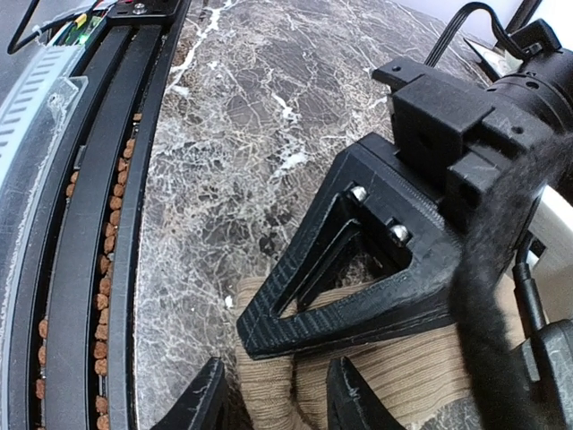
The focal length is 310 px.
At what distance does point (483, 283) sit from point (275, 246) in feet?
0.313

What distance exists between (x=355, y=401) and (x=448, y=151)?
69mm

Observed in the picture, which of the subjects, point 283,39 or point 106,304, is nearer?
point 106,304

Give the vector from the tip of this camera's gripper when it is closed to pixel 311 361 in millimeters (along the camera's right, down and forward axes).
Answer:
(13, 7, 20)

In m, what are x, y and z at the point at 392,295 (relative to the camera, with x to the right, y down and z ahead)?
(0.031, 0.022, 0.078)

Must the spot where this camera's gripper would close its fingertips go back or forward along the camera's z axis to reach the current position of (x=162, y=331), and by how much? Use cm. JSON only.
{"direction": "forward", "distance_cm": 2.0}

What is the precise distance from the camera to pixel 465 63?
0.364m

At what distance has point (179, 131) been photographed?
0.561 ft

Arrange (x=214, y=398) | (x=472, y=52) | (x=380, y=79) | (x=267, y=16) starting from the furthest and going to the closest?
(x=472, y=52) → (x=267, y=16) → (x=380, y=79) → (x=214, y=398)

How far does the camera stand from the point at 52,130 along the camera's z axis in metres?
0.148

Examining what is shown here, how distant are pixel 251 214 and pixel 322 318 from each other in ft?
0.248

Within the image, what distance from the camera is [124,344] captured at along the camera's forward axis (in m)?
0.107

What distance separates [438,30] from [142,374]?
0.603 m

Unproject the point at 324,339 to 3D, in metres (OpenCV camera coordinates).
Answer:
(0.014, 0.038, 0.088)

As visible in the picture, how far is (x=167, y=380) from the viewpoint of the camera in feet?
0.342

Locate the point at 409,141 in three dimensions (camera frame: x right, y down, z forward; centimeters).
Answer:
(4.1, -2.3, 8.8)

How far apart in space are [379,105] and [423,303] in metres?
0.197

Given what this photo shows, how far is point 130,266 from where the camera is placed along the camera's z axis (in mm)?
125

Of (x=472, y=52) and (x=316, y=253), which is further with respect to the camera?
(x=472, y=52)

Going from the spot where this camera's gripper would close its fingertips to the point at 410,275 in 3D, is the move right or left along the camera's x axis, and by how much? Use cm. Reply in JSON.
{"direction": "right", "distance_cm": 3.6}

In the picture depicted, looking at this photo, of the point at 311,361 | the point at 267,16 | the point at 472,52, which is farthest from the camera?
the point at 472,52

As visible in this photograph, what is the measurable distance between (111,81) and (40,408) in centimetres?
21.2

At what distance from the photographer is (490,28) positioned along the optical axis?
21.02 inches

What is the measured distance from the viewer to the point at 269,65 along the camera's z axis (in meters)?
0.227

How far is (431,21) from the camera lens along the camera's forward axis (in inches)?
17.65

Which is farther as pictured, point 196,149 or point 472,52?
point 472,52

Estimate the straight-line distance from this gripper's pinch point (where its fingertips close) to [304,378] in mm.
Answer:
24
